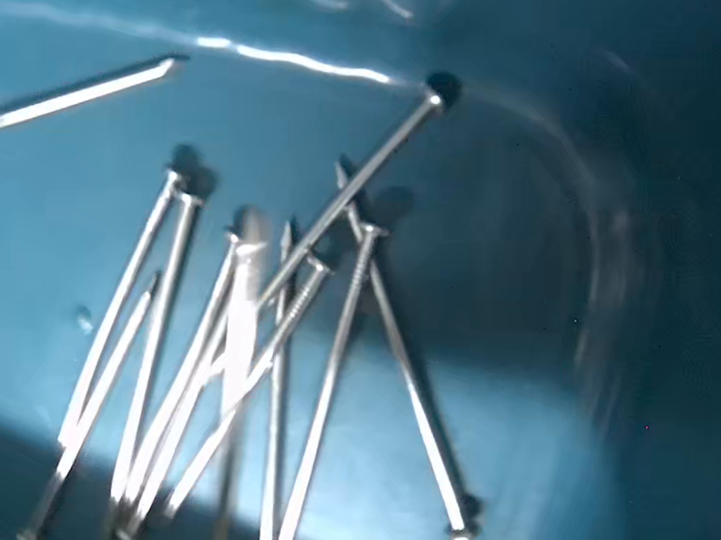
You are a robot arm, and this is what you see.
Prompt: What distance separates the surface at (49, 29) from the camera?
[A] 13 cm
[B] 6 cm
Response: [A] 13 cm

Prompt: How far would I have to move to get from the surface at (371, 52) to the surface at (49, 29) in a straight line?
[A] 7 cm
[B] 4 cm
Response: [A] 7 cm

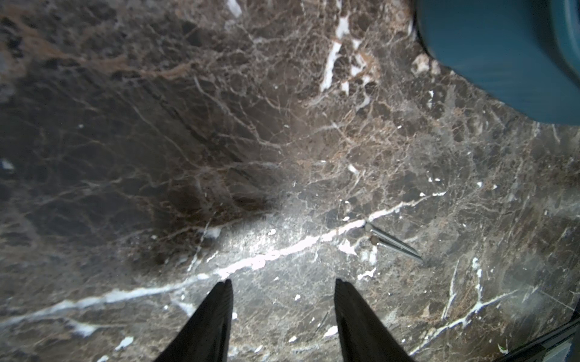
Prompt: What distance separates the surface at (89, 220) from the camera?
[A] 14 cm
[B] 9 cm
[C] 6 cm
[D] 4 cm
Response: [B] 9 cm

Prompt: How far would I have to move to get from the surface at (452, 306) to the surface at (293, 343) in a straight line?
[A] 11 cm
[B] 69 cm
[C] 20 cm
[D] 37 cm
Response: [C] 20 cm

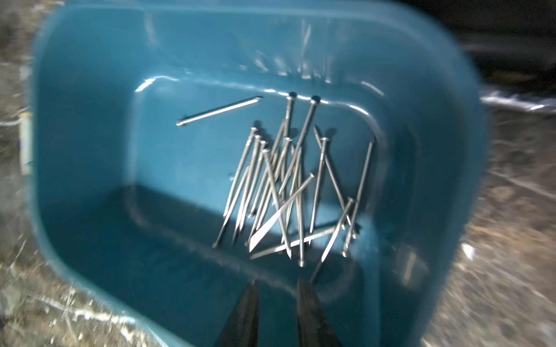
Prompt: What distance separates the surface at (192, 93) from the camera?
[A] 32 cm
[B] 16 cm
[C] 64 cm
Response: [B] 16 cm

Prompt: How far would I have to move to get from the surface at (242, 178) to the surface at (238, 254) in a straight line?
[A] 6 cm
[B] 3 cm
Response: [A] 6 cm

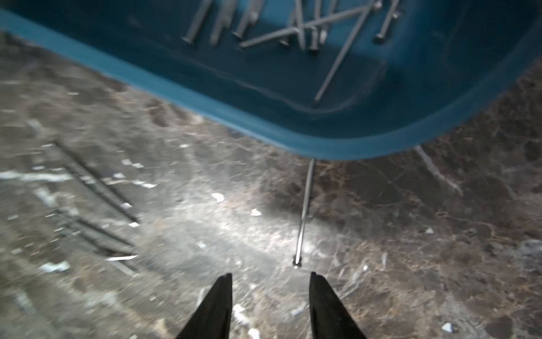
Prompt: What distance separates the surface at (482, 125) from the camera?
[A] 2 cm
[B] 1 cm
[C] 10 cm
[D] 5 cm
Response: [C] 10 cm

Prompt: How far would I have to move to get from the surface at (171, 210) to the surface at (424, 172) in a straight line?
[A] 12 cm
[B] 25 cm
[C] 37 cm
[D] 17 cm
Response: [D] 17 cm

